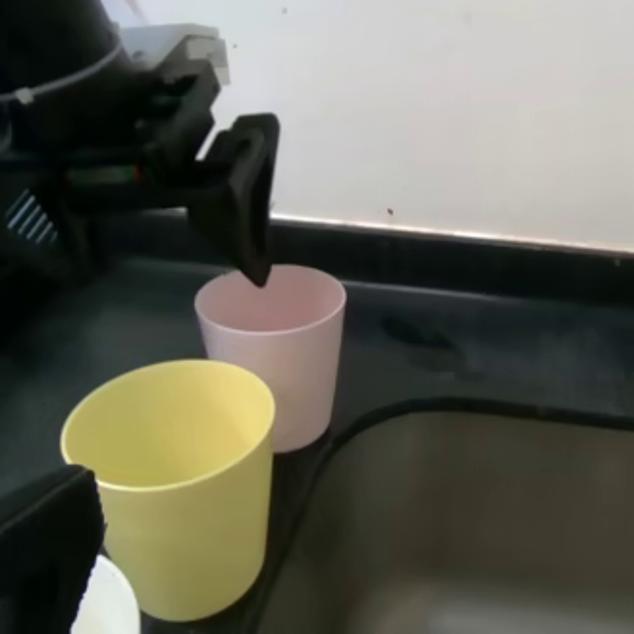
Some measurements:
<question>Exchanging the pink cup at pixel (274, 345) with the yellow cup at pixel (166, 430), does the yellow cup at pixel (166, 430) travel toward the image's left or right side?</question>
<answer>right</answer>
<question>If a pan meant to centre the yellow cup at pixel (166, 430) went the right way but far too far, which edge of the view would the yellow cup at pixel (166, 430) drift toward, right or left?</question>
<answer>right</answer>
